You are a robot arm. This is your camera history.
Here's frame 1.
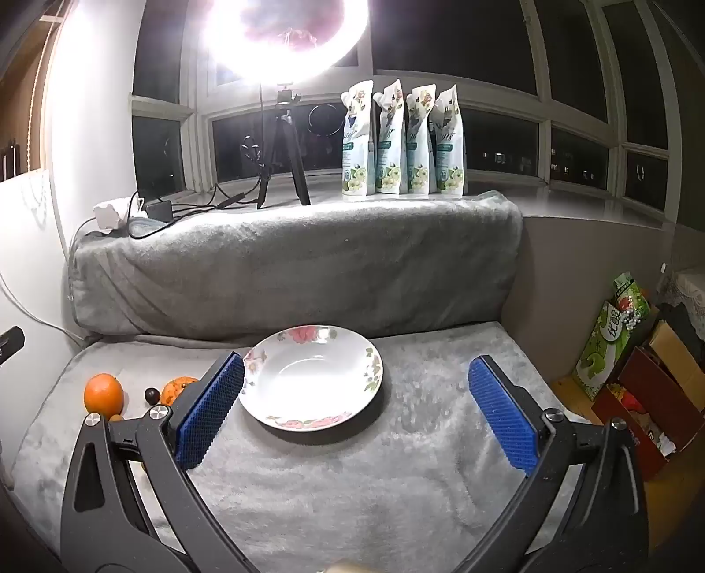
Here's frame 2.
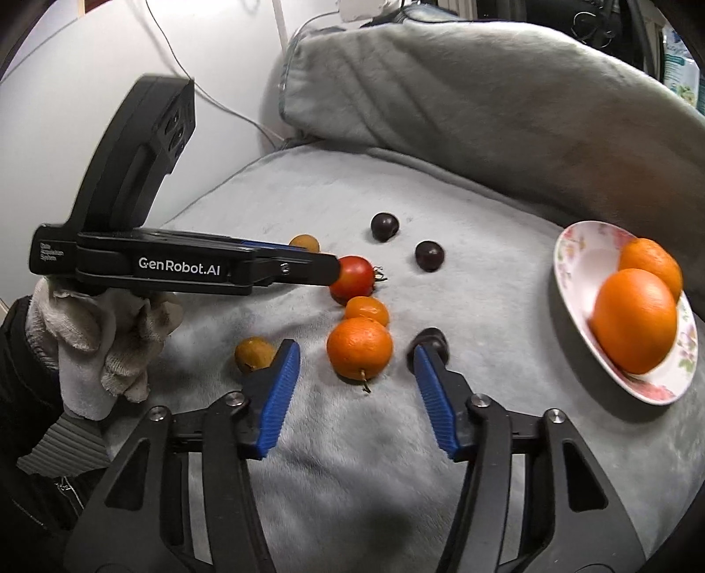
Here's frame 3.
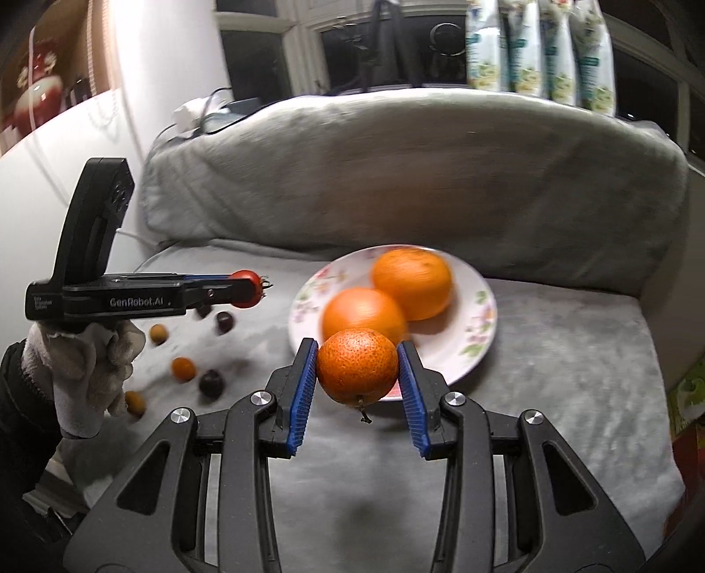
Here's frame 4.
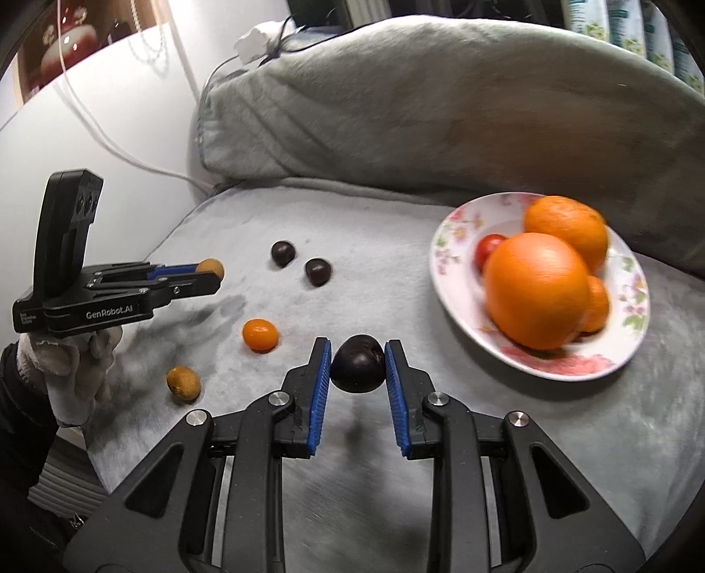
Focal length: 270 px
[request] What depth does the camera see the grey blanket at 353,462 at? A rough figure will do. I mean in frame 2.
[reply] 12 cm
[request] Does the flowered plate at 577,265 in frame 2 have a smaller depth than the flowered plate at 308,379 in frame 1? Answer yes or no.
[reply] Yes
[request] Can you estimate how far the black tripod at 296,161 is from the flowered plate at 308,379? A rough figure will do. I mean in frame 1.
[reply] 32 cm
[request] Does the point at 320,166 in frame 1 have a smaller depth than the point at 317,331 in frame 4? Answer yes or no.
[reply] No
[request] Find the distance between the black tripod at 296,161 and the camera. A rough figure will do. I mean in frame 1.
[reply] 39 cm
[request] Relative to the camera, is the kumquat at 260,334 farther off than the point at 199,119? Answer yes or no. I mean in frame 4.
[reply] No
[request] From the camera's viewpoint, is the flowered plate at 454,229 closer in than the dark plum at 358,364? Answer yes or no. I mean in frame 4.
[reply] No
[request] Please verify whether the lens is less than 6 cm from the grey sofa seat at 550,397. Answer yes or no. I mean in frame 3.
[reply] No
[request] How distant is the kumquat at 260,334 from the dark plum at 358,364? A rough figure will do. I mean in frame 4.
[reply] 11 cm
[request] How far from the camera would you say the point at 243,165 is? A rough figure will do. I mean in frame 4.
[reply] 39 cm
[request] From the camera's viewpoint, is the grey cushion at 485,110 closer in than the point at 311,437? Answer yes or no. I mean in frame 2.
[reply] No
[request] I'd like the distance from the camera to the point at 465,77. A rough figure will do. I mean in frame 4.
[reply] 16 cm
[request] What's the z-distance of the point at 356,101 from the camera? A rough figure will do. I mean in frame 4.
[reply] 23 cm
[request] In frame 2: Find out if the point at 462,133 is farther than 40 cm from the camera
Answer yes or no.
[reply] No
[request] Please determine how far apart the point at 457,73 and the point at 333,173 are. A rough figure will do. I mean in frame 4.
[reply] 21 cm
